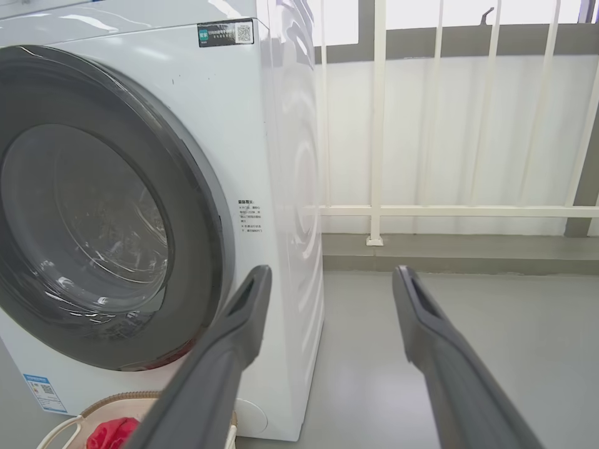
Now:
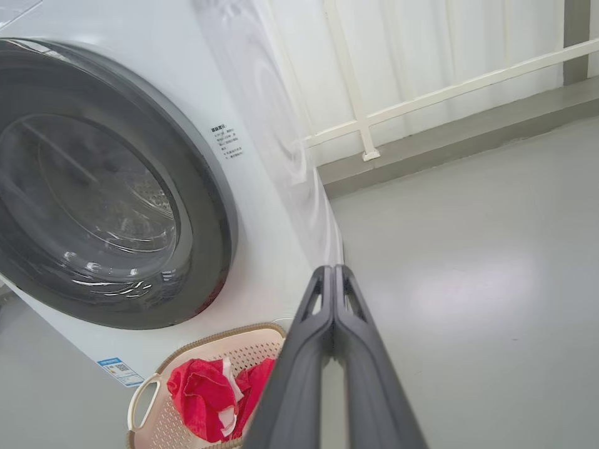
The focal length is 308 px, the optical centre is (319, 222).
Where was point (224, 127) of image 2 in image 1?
[251, 203]
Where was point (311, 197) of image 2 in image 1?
[309, 277]
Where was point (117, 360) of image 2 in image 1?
[45, 381]
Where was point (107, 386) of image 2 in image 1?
[21, 401]
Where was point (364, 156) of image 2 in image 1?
[368, 240]
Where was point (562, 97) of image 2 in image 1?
[561, 248]
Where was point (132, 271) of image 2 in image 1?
[101, 299]
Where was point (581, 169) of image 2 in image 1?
[568, 327]
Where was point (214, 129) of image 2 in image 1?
[241, 201]
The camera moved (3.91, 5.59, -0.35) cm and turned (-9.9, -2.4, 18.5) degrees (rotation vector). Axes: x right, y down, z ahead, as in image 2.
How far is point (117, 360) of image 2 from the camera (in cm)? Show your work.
In image 1: (45, 381)
Lens distortion: too large to triangulate
Depth ~ 65.9 cm
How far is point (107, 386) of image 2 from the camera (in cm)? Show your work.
In image 1: (21, 401)
Lens distortion: too large to triangulate
Depth ~ 77.7 cm
